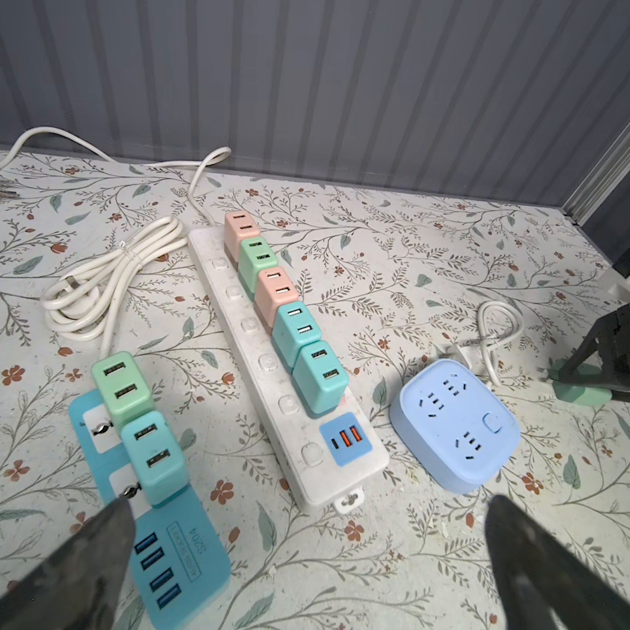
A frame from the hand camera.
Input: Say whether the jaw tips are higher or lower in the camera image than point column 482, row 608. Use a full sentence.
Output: In the camera image, the jaw tips appear higher than point column 482, row 608.
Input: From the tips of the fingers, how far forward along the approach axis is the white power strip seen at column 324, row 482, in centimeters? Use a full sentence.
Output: In the gripper's forward direction, the gap from the tips to the white power strip seen at column 324, row 482 measures 12.0 centimeters.
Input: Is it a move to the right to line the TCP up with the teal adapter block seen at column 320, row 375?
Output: Yes.
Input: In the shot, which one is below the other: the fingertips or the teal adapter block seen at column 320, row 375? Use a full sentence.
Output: The fingertips appear below the teal adapter block seen at column 320, row 375 in the shot.
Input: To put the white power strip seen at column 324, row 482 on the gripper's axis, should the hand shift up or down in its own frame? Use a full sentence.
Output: For pointing at the white power strip seen at column 324, row 482, the required vertical shift in the gripper frame is down.
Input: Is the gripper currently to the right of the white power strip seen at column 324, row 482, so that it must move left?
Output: No.
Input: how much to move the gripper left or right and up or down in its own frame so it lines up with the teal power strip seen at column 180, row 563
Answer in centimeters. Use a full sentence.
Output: In the gripper frame, pointing the fingers straight at the teal power strip seen at column 180, row 563 calls for a shift of 7.6 centimeters left and 13.4 centimeters down.
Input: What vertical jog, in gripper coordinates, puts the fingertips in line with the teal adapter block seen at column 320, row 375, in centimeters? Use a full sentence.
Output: In the gripper's frame, the vertical correction needed to align with the teal adapter block seen at column 320, row 375 is 6.7 centimeters down.
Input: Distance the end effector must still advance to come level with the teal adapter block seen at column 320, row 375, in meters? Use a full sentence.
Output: The approach depth from the fingertips to the teal adapter block seen at column 320, row 375 is about 0.155 meters.
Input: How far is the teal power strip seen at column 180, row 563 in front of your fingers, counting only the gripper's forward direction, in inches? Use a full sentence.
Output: The approach-axis offset between the TCP and the teal power strip seen at column 180, row 563 is 2.7 inches.
